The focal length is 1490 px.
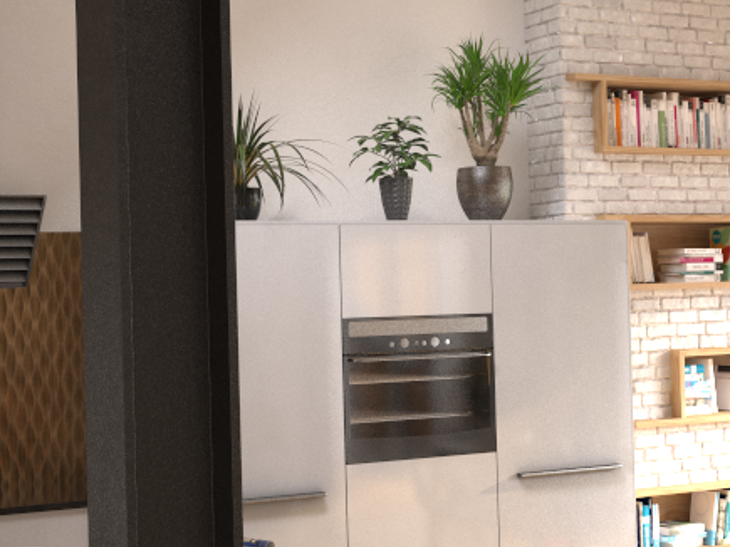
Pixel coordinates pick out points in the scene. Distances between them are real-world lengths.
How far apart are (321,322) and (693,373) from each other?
253 cm

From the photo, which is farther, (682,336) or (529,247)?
(682,336)

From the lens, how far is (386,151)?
6.61 metres

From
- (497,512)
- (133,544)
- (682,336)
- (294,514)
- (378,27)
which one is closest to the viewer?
(133,544)

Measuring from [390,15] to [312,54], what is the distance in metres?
0.47

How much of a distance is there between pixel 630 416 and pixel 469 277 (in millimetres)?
1067

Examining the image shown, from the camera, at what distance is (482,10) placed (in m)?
7.41

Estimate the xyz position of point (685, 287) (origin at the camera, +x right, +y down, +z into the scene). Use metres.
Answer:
(1.60, 0.07, 7.53)

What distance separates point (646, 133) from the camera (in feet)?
24.9

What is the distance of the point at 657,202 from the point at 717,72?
31.2 inches

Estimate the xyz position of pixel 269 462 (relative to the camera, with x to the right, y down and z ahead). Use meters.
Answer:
(-0.38, 0.75, 5.91)

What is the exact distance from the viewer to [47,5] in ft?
20.7

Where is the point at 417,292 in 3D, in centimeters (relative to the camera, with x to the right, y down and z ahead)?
(22, 8, 627)

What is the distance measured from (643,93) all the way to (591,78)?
0.69 metres

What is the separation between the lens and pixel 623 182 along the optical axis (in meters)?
7.45

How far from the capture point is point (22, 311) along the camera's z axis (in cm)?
623

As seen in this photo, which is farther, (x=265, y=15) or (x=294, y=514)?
(x=265, y=15)

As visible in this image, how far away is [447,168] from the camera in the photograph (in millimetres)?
7287

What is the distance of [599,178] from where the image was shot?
24.2 feet

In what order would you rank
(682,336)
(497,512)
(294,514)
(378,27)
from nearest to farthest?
(294,514), (497,512), (378,27), (682,336)

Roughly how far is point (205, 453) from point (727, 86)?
6450mm

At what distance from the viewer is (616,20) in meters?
7.46

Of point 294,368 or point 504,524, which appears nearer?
point 294,368
